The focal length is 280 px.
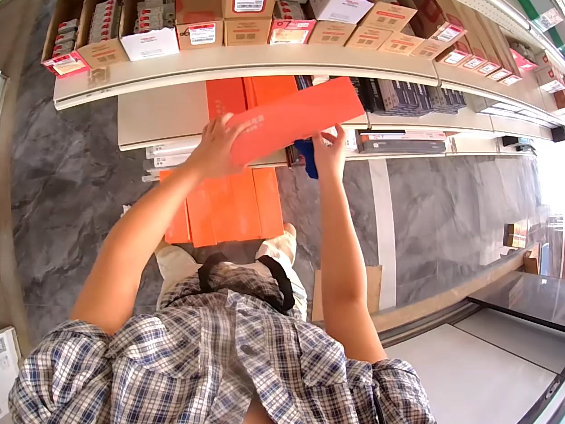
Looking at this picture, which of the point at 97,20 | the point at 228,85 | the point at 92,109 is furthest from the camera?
the point at 92,109

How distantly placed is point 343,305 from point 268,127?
37.0 centimetres

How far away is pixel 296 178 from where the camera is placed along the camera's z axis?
4.770 ft

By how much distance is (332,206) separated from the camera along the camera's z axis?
48.7cm

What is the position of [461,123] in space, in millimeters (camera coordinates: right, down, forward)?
(1150, -528, 1396)

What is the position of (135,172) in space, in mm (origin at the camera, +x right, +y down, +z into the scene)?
(-765, -210, 1293)

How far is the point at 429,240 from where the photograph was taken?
173.5 centimetres

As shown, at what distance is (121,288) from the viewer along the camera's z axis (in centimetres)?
27.6

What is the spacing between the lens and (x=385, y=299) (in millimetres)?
1631

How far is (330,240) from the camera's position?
47.4 centimetres

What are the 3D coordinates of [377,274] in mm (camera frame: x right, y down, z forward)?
(608, 388, 1632)

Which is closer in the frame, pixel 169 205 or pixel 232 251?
pixel 169 205

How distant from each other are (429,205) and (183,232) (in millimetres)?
1578

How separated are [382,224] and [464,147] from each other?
2.928 ft

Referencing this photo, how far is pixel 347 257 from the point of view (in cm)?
45.1

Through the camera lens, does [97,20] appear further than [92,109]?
No

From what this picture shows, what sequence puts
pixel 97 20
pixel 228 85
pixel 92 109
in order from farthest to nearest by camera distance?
pixel 92 109 > pixel 228 85 > pixel 97 20

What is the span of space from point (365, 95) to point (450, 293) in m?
1.605

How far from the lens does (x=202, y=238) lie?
119.4 cm

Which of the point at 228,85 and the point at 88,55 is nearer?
the point at 88,55

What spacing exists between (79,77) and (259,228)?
973 millimetres

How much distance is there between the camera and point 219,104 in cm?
68.2

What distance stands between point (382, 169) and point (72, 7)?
1.673 meters
